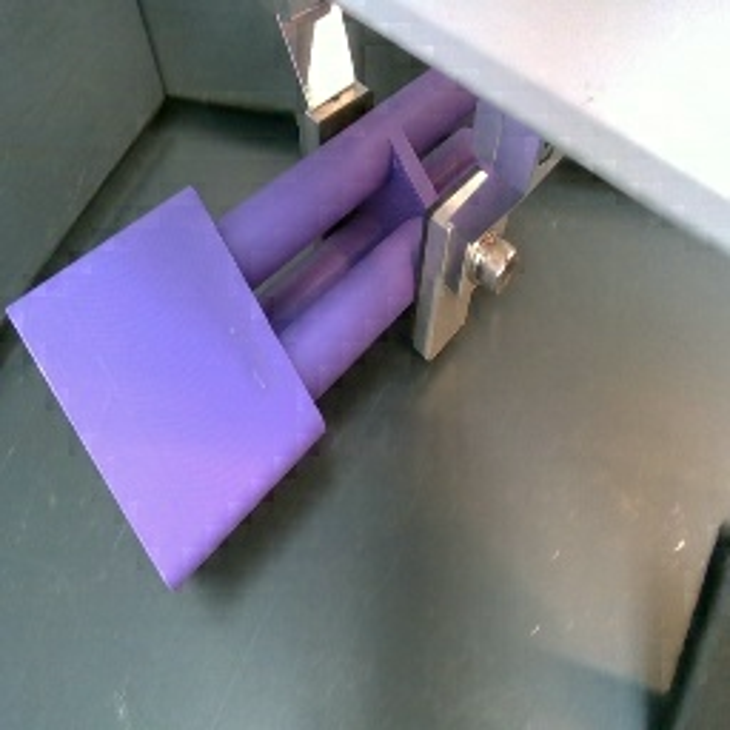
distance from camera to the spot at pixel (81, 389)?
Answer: 9.5 cm.
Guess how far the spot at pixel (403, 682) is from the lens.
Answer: 10.5 cm.
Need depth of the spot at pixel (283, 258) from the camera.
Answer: 12.4 cm.
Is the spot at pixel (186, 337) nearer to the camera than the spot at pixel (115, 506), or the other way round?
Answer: The spot at pixel (186, 337).
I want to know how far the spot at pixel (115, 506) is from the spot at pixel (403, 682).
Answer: 8.8 cm.
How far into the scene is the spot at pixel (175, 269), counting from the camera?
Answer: 10.4 cm.
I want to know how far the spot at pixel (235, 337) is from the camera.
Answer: 10.7 cm.
